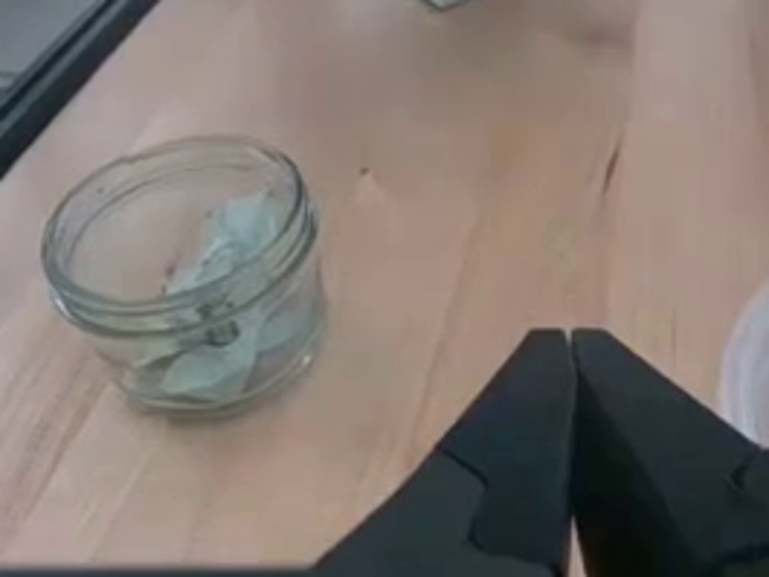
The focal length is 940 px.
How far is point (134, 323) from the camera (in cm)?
23.4
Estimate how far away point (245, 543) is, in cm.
22.9
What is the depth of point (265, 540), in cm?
22.8
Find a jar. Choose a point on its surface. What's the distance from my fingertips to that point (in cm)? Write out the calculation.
Where the fingertips would meet: pixel (580, 390), depth ≈ 10.9 cm
Jar: pixel (178, 253), depth ≈ 26.9 cm
Forward = object depth − fingertip depth = 26.9 − 10.9 = 16.0 cm
Right of the fingertips ≈ -10.0 cm
Down from the fingertips ≈ -1.2 cm
Straight-line distance = √(forward² + right² + down²) = √(16.0² + (-10.0)² + (-1.2)²) = 18.9 cm
